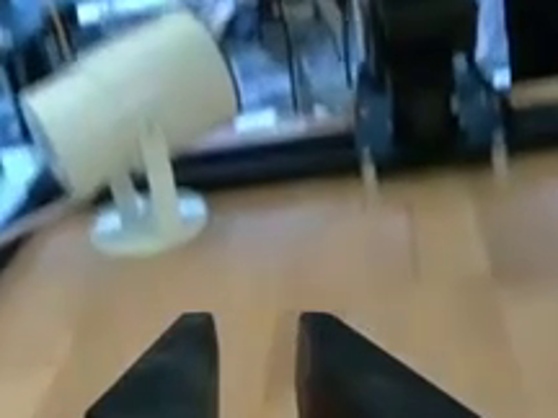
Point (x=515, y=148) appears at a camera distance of 0.633 meters.
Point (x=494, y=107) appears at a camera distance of 0.708 meters.
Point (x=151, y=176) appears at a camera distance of 0.625 meters.
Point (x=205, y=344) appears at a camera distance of 0.094 meters.
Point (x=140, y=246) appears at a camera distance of 0.579 meters.
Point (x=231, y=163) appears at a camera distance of 0.704 meters.
